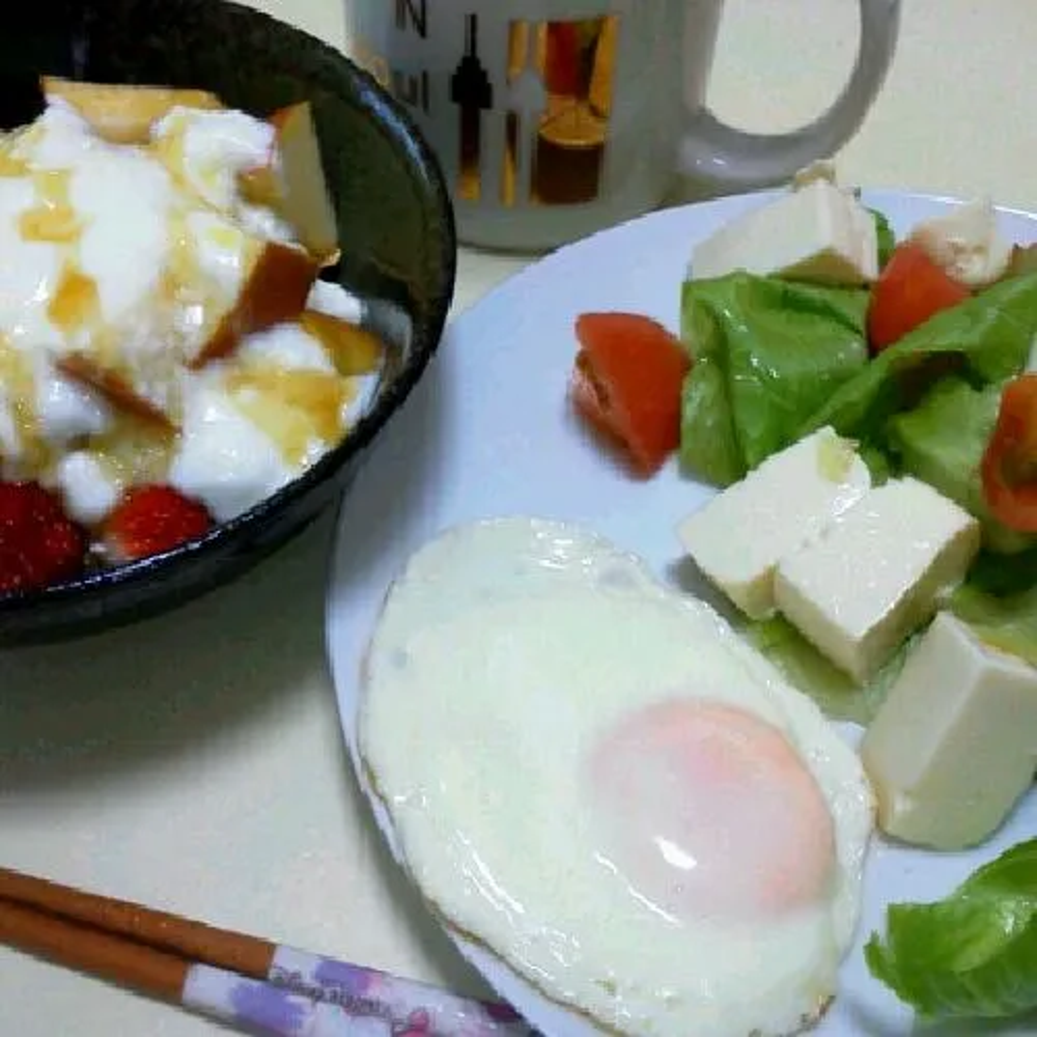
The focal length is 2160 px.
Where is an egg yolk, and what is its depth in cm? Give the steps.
Pixel: (710, 814)
Opposite edges: (598, 743), (826, 886)
Apparent size = sqrt((826 - 598)**2 + (886 - 743)**2) = 269 px
True size ~ 4.4 cm
Distance = focal length * true size / apparent size = 2160 * 4.4 / 269 = 35.3 cm
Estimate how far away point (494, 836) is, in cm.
34.7
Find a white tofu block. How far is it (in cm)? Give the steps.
Pixel: (876, 573)
Opposite edges: (805, 635), (957, 505)
Apparent size = sqrt((957 - 805)**2 + (635 - 505)**2) = 200 px
True size ~ 3.5 cm
Distance = focal length * true size / apparent size = 2160 * 3.5 / 200 = 37.8 cm
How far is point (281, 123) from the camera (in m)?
0.398
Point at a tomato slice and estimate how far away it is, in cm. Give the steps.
Pixel: (631, 384)
Opposite edges: (608, 314), (656, 469)
Apparent size = sqrt((656 - 608)**2 + (469 - 314)**2) = 162 px
True size ~ 3.0 cm
Distance = focal length * true size / apparent size = 2160 * 3.0 / 162 = 40.0 cm
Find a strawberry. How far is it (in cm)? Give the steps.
Pixel: (152, 523)
Opposite edges: (104, 536), (204, 507)
Apparent size = sqrt((204 - 104)**2 + (536 - 507)**2) = 104 px
True size ~ 1.7 cm
Distance = focal length * true size / apparent size = 2160 * 1.7 / 104 = 35.3 cm
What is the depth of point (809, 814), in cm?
35.2
